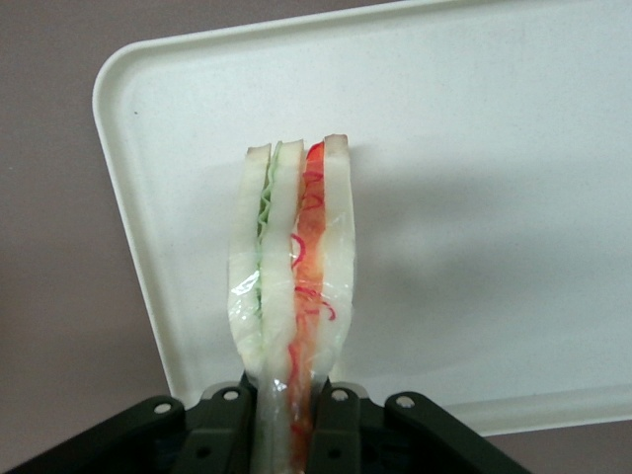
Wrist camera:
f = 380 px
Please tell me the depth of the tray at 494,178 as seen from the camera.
~22.3 cm
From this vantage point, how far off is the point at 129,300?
~24.6 cm
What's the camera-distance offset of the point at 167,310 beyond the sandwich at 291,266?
~11.5 cm
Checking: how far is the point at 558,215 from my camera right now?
~22.9 cm
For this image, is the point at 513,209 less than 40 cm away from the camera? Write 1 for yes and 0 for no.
1
